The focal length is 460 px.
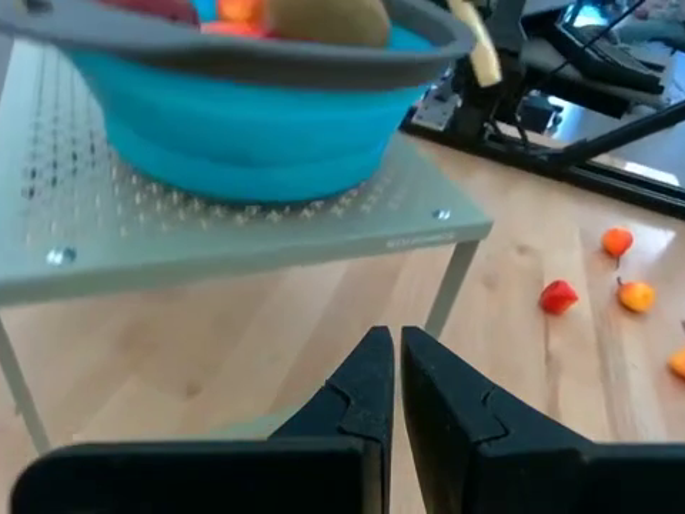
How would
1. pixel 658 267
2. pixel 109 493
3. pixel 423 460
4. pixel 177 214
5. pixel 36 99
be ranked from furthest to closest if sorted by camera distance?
pixel 658 267, pixel 36 99, pixel 177 214, pixel 423 460, pixel 109 493

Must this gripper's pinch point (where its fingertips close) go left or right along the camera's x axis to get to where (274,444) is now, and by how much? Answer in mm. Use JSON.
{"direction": "left", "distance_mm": 17}

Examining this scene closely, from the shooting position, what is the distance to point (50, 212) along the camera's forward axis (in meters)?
0.189

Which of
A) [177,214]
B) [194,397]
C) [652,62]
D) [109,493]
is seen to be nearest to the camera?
[109,493]

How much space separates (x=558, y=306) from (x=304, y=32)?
0.337 metres

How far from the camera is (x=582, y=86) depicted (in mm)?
952

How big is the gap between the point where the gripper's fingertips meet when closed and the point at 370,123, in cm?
10.7

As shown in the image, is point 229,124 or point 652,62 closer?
point 229,124

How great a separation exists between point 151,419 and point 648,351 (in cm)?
42.5

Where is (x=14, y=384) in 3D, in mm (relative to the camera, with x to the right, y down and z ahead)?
(-139, 54, 195)

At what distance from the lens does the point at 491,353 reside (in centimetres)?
38.6

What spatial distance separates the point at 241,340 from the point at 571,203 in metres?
0.506

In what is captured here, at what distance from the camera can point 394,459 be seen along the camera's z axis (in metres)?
0.298

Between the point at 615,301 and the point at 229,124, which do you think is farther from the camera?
the point at 615,301

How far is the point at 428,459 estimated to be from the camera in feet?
0.264

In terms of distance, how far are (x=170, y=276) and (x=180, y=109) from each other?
6.4 cm

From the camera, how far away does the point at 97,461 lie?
0.117 feet

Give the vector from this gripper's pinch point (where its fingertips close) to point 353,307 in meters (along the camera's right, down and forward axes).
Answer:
(-0.003, 0.024, 0.293)

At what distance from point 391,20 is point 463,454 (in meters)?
0.268

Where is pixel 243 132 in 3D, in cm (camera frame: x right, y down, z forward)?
(-3.6, -4.5, 16.8)

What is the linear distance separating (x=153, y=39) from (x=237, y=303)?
27.9 cm

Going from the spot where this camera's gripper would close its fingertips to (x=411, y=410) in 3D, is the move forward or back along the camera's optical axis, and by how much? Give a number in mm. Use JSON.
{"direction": "back", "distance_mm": 18}

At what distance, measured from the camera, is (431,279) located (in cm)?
45.2

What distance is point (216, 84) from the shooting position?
14.9 cm

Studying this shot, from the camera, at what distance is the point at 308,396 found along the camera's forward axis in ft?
1.068

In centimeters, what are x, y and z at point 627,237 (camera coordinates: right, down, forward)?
(33.4, -2.2, 53.3)

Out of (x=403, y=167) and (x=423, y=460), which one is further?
(x=403, y=167)
